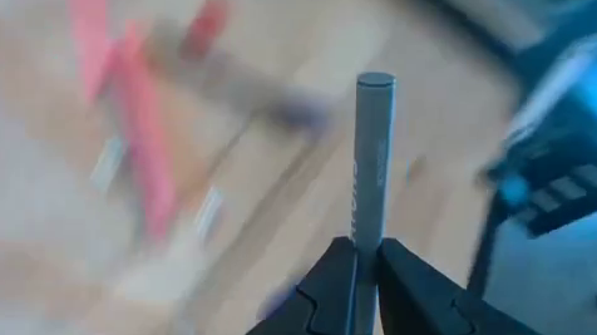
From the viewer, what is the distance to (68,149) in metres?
0.27

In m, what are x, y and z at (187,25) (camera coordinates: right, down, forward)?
(-0.097, -0.125, 0.372)

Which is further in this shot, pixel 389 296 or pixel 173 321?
pixel 173 321

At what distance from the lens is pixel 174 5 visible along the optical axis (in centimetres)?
37.8

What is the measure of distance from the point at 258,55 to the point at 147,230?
0.20 meters

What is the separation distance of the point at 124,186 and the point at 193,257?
6.5 centimetres

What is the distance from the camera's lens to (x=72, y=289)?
0.760 ft

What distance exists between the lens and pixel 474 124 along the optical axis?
472 mm

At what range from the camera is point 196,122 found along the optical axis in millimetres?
322

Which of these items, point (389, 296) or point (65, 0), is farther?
point (65, 0)

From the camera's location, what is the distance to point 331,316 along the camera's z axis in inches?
2.49

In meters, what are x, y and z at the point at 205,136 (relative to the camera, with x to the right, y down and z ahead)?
(-0.071, -0.024, 0.318)

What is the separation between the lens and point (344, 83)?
415 mm

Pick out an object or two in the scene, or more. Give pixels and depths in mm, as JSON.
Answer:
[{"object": "slim grey stick", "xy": [369, 158], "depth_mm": 88}]

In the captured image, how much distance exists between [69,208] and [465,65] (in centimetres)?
48.5

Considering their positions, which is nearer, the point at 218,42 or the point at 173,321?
the point at 173,321

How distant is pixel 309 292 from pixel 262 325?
12mm

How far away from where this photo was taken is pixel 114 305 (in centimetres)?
23.5
